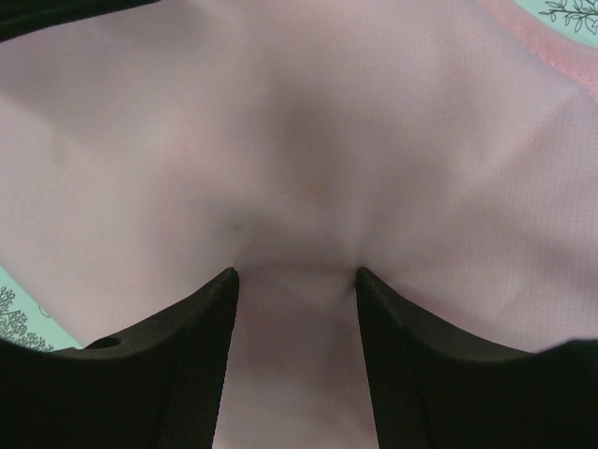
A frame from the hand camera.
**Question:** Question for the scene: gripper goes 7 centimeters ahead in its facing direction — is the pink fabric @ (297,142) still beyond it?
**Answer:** no

